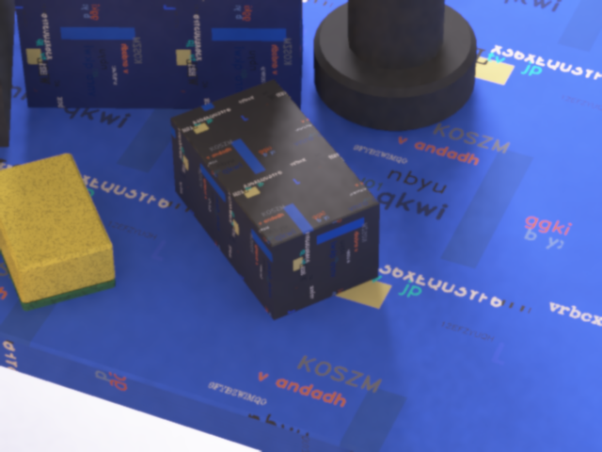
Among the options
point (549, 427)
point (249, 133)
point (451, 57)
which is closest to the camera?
point (549, 427)

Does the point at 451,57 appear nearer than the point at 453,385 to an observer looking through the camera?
No

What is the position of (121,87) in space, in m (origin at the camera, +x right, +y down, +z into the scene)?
(-0.111, -0.086, 1.424)

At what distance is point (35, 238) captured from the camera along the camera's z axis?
1.306 m

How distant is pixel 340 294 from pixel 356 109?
14.3 centimetres

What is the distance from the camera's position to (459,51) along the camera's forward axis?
1.420 meters

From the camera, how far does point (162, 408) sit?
1284 millimetres

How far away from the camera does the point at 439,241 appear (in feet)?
4.430

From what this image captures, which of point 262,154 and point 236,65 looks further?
point 236,65

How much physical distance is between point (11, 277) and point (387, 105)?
253 millimetres

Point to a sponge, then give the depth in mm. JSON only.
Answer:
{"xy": [52, 234], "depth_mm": 1308}

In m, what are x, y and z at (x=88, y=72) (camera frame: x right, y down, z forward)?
(-0.131, -0.094, 1.417)

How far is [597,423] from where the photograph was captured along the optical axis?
1249mm

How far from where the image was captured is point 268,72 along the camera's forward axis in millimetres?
1413

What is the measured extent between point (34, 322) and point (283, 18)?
241 mm

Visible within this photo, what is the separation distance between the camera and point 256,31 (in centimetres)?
139.0

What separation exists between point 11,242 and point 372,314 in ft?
0.686

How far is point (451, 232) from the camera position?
135.6cm
